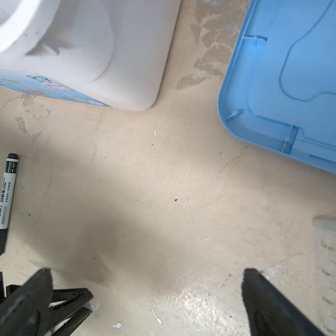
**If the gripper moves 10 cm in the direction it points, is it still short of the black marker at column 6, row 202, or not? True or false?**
true

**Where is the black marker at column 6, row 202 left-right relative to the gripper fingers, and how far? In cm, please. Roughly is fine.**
21 cm to the left

